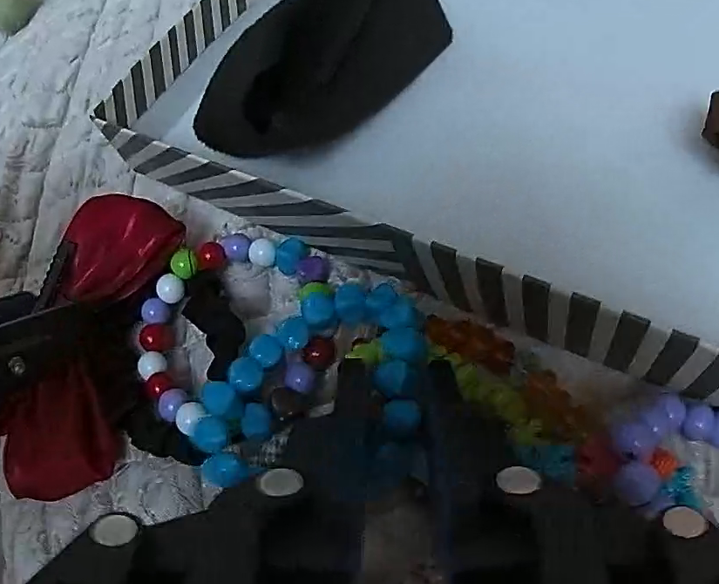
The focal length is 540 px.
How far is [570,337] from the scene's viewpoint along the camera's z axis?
12.1 centimetres

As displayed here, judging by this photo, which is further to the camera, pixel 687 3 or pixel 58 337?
pixel 687 3

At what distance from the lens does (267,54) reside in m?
0.153

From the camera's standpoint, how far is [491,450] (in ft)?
0.290

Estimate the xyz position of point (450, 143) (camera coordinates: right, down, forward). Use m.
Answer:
(0.030, -0.050, 0.174)

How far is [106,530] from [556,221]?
13.8 centimetres

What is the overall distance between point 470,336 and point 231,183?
81mm

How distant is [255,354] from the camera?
0.139 m

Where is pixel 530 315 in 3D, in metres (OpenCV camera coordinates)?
(0.040, 0.006, 0.121)

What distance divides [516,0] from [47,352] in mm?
227

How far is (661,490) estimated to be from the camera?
98 mm

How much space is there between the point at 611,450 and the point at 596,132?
0.108 meters

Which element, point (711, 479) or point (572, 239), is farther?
point (572, 239)

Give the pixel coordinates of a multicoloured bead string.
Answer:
(171, 336)

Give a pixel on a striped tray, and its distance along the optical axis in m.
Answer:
(553, 294), 0.104 m

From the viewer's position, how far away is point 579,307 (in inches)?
4.05

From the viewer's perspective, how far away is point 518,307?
12.0 cm

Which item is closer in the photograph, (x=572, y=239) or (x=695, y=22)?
(x=572, y=239)

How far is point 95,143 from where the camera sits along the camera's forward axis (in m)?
0.247

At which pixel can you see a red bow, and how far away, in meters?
[117,251], 0.161 meters
